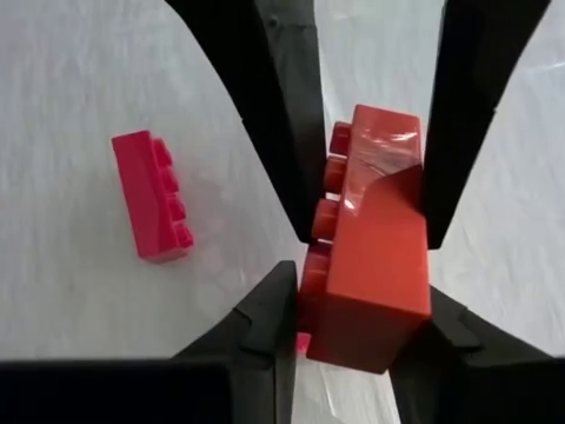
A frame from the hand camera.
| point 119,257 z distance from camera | 8.4 in |
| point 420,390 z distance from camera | 2.9 in |
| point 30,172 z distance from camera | 8.7 in |
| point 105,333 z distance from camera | 8.0 in |
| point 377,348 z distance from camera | 3.1 in |
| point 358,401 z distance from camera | 8.0 in |
